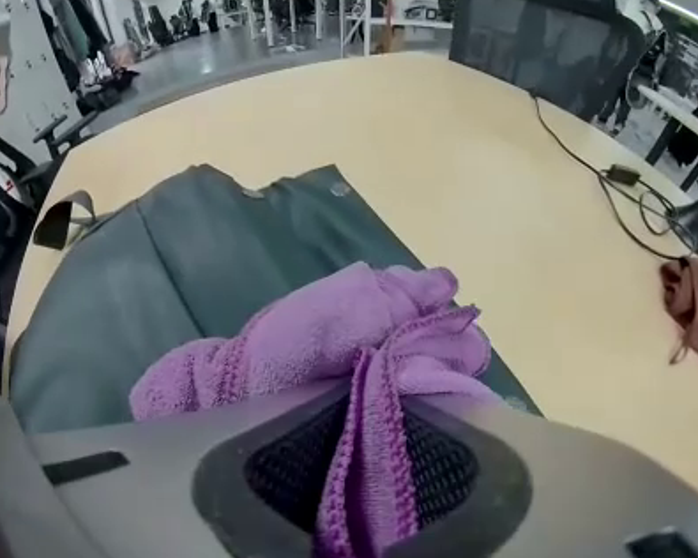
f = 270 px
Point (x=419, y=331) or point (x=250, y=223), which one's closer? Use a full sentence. Of point (x=250, y=223) and point (x=419, y=331), nearest the camera position is point (x=419, y=331).
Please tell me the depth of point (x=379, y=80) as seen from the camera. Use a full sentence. Relative to the camera, point (x=379, y=80) sits at a depth of 46.8cm.
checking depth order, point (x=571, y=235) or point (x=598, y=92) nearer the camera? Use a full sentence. Of point (x=571, y=235) and point (x=598, y=92), the shallower in depth is point (x=571, y=235).
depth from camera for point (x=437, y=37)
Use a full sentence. The camera sees point (x=437, y=37) at a depth of 281.5cm.
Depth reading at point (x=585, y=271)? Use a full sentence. Relative to the camera, point (x=585, y=271) sits at a depth of 19.5cm.
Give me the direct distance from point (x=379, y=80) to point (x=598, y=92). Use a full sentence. The real-world distance between point (x=379, y=80) and point (x=598, y=92) is approximately 51.7cm.
